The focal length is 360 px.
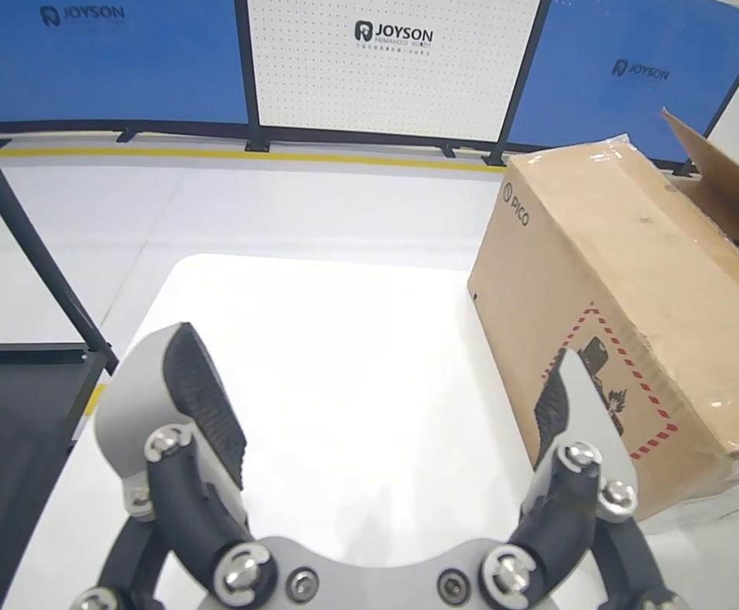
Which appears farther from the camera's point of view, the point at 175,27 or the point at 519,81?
the point at 519,81

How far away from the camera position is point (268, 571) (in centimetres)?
5.8

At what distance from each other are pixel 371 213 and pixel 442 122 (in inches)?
34.05

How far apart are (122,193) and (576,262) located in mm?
2026

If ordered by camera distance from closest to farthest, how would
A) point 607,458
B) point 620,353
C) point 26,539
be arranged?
point 607,458, point 620,353, point 26,539

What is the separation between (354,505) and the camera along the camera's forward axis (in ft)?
0.871

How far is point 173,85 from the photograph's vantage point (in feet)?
6.214

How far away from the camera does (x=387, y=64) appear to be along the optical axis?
6.440 feet

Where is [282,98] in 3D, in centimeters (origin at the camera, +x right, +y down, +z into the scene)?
(-47.1, -112.0, 202.4)

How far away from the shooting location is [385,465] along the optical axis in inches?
11.43

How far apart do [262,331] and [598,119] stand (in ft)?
8.655

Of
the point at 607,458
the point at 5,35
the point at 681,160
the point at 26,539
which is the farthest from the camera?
the point at 681,160

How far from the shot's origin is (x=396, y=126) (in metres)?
2.179

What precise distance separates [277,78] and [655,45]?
2091mm

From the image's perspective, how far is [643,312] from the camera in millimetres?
203

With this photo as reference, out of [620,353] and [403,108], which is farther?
[403,108]

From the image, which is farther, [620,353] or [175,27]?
[175,27]

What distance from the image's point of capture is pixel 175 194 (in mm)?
1746

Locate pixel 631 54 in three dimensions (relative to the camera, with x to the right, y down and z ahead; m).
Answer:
(1.456, -1.407, 1.965)

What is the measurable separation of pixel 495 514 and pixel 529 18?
7.832ft

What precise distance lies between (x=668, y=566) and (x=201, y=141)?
99.47 inches

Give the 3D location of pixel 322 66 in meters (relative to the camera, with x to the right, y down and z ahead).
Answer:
(-0.244, -1.244, 1.942)

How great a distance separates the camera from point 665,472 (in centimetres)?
17.7
